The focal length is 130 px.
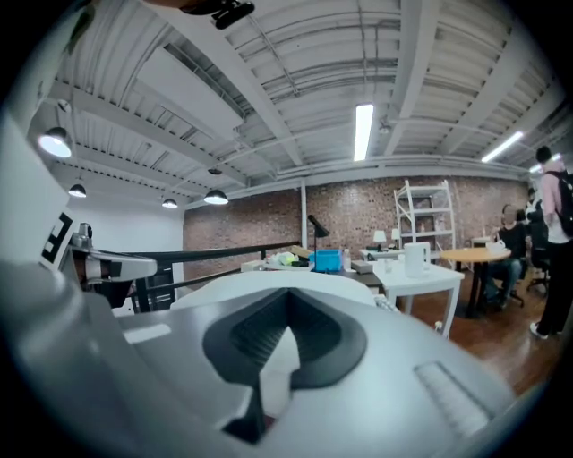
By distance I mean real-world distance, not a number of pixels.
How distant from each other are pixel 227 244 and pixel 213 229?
0.97m

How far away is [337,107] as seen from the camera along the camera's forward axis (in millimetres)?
1653

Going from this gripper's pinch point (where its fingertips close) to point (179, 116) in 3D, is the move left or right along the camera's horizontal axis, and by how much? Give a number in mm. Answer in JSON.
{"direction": "left", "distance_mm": 1486}

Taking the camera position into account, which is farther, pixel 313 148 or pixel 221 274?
pixel 313 148

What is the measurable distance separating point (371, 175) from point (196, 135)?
384.5cm

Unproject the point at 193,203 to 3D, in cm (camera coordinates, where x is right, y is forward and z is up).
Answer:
(-413.0, 524.3, 85.8)

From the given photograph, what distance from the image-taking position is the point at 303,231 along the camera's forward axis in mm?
3183

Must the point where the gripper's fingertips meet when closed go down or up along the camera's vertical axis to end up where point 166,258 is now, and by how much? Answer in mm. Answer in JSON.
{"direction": "down", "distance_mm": 173}

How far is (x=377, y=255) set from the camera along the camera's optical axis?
190.6 cm

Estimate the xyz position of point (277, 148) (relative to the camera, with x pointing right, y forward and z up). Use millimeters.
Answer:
(-211, 2721, 1630)

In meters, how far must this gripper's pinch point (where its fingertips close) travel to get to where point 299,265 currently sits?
0.94

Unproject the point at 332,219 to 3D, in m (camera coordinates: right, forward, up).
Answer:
(1.049, 3.077, 0.080)

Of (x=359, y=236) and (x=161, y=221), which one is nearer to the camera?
(x=359, y=236)

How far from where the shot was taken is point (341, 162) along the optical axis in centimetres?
259.9

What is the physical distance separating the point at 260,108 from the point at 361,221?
9.285ft

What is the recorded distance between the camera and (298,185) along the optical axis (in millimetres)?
3498

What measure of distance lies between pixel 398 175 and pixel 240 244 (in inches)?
184.40

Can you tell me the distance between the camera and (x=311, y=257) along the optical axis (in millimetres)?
1293

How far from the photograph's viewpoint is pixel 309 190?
11.120 ft

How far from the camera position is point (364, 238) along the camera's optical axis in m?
2.74

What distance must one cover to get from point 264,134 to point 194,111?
1304 millimetres

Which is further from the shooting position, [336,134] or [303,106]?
[336,134]

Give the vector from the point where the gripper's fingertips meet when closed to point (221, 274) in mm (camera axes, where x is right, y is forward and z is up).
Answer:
(-592, 1009, -412)

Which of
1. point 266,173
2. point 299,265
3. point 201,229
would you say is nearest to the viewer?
point 299,265

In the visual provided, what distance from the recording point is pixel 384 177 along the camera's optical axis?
8.850 ft

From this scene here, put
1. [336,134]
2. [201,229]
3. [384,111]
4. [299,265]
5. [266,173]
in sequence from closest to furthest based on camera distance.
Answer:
[299,265] → [384,111] → [336,134] → [266,173] → [201,229]

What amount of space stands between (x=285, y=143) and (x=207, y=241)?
451.8 centimetres
